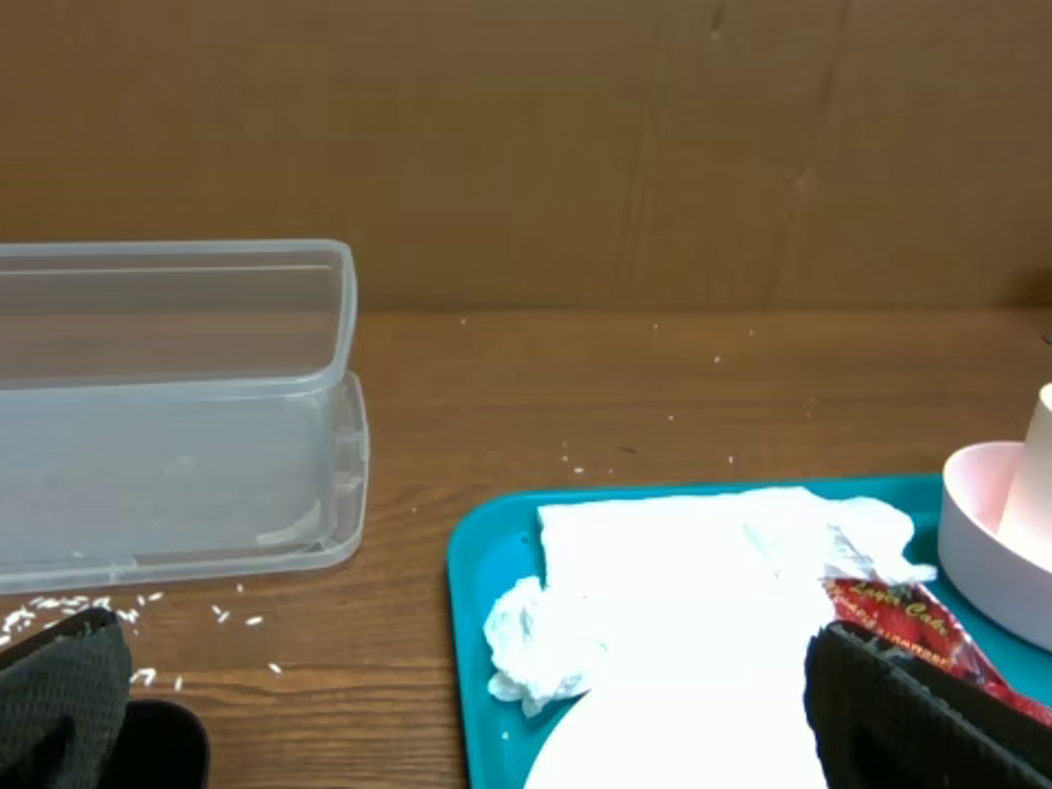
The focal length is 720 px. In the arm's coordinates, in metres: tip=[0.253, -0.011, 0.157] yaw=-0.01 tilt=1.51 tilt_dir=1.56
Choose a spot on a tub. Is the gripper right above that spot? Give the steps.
Tub: pixel (55, 417)
Where the gripper would land: below the image
Error right in the image ~ -0.163 m
Error up in the image ~ 0.175 m
Image right, in the arm's axes = (cos(yaw), sin(yaw)) = (cos(-0.01), sin(-0.01)) = (1.000, -0.010)
Image up, in the arm's axes = (-sin(yaw), cos(yaw)) = (0.010, 1.000)
Move = error right * image right + error up * image up = -0.163 * (1.000, -0.010) + 0.175 * (0.010, 1.000) = (-0.161, 0.177) m
Goal = tip + move = (0.253, -0.011) + (-0.161, 0.177) = (0.092, 0.166) m
Distance to move = sqrt((-0.161)**2 + 0.177**2) = 0.239 m
Lined up (within 0.02 m)? 0.239 >= 0.02, so no
